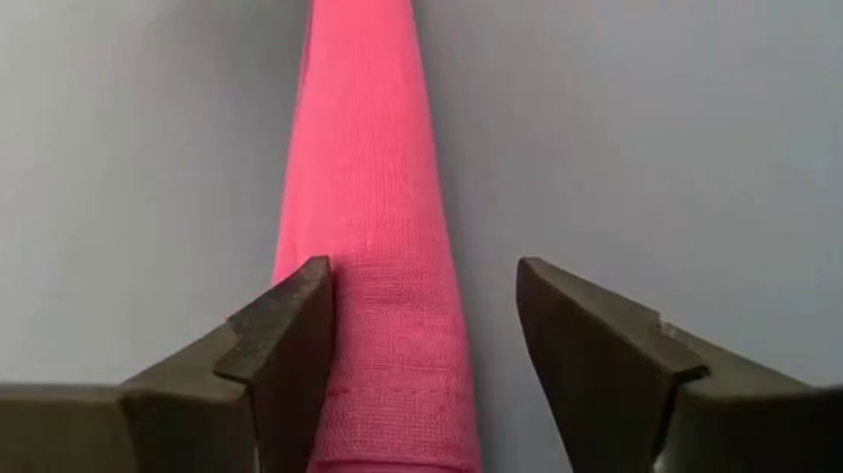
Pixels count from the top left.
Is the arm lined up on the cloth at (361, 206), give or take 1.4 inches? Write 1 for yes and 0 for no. 1
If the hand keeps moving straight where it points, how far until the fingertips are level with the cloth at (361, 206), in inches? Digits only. 0.7
